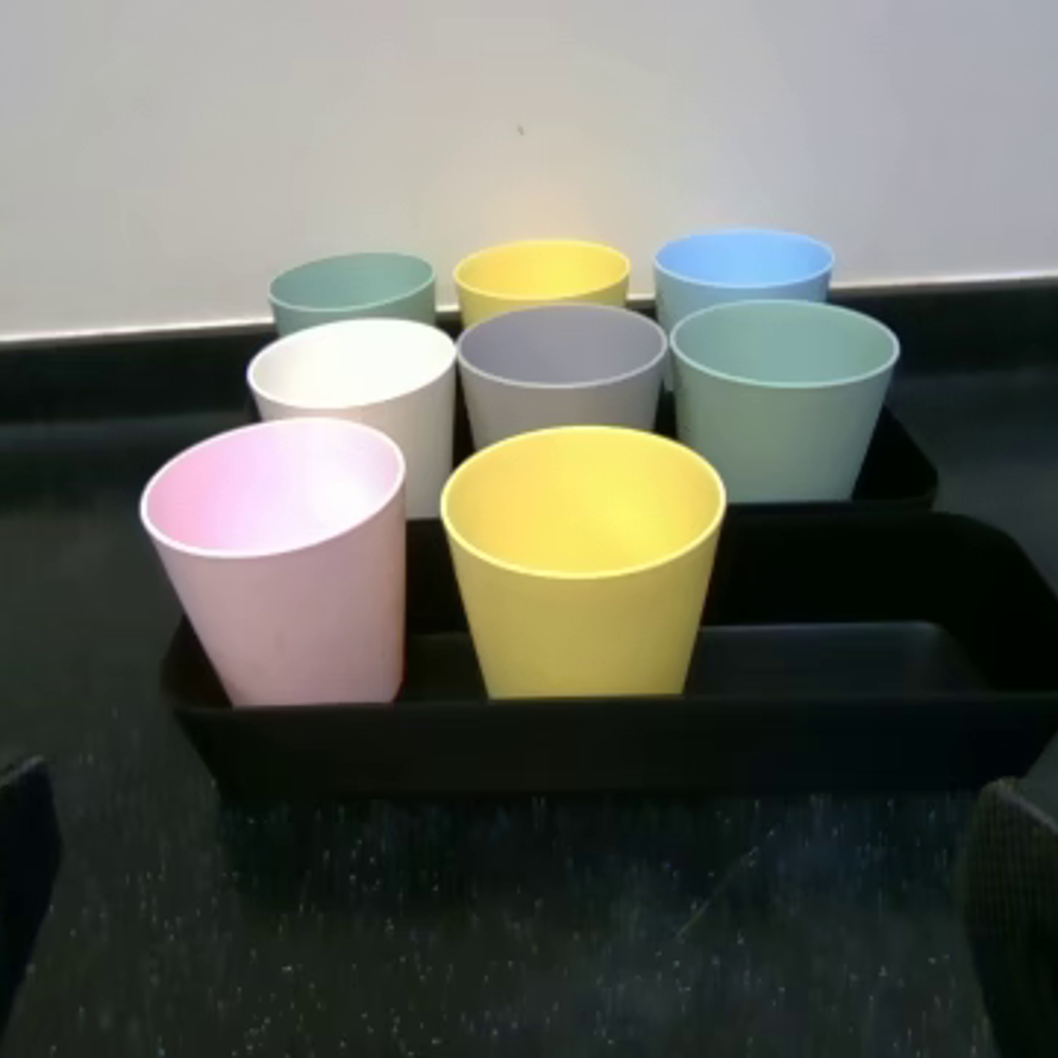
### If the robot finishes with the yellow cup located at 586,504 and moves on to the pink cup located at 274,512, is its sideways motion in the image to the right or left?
left

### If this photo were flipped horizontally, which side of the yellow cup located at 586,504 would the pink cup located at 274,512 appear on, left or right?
right

